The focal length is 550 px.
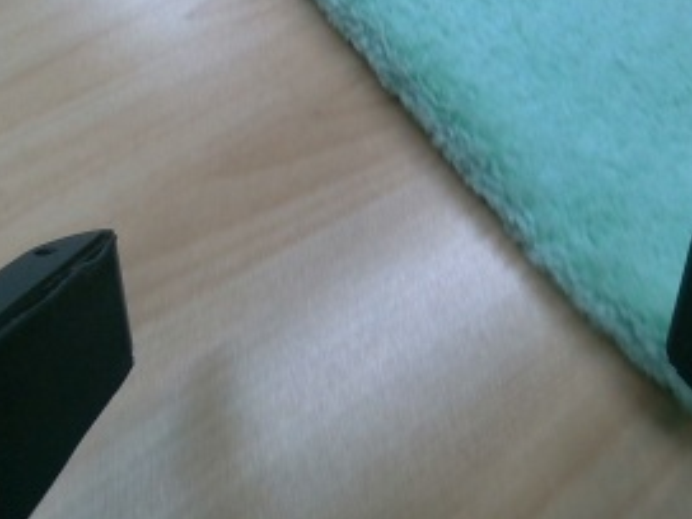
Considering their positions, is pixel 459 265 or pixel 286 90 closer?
pixel 459 265

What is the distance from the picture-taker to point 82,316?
0.074 metres

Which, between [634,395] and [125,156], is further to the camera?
[125,156]

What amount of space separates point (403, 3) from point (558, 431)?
4.76 inches

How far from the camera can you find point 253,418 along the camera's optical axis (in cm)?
11.7

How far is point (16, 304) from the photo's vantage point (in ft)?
0.213

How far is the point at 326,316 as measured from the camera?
4.93 inches

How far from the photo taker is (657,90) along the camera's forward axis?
140 mm

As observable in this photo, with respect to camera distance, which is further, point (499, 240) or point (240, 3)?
point (240, 3)

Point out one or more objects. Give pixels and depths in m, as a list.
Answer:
- towel [639, 115]: 0.137 m

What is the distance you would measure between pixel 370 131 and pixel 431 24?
3.7 centimetres

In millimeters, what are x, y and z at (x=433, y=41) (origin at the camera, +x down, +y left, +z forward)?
(-60, -24, 151)

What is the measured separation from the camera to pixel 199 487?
11.1cm

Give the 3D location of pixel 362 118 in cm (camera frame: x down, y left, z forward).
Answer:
(-3.8, -0.5, 14.9)

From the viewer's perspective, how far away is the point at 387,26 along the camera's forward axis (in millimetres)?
154

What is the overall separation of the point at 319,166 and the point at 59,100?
7.7 centimetres

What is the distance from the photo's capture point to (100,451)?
115 mm

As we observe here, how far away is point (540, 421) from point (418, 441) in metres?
0.026
